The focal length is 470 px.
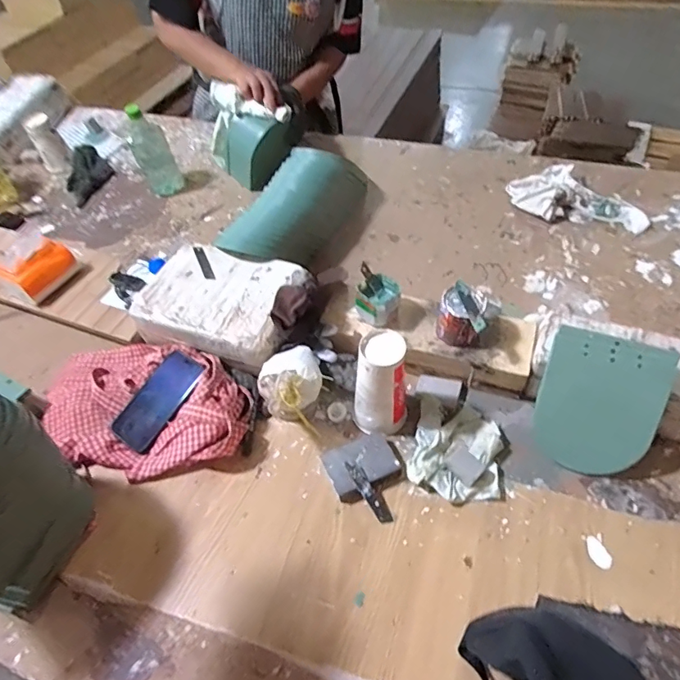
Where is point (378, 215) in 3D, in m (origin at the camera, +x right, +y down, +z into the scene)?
(0.088, -0.283, 1.082)

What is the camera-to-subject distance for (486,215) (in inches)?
41.11

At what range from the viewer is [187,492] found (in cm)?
68.7

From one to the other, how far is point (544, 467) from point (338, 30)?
1.170 meters

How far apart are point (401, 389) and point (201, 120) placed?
115.8 centimetres

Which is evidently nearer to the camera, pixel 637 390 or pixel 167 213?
pixel 637 390

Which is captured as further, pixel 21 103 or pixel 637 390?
pixel 21 103

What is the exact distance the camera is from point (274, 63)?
1.211 meters

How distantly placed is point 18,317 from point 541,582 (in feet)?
3.630

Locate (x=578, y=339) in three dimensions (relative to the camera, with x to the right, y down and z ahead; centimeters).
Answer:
(32.9, 0.0, 65.5)

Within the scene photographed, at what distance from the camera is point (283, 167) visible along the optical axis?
1.016m

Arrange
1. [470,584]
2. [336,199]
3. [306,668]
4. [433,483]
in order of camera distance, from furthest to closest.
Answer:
[336,199]
[433,483]
[470,584]
[306,668]

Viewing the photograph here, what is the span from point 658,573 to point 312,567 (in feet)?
1.421

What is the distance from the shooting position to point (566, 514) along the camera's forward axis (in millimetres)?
640

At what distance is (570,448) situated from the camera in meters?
0.664

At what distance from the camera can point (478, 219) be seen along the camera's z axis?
40.95 inches

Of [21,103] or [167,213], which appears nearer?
[167,213]

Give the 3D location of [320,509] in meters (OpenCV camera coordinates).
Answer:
(-0.027, 0.238, 0.660)

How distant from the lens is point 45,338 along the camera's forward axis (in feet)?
3.706

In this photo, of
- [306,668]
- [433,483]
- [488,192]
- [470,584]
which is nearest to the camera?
[306,668]

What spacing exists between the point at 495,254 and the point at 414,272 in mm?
173

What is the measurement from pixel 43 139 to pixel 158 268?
2.327ft

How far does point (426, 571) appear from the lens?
0.596 m
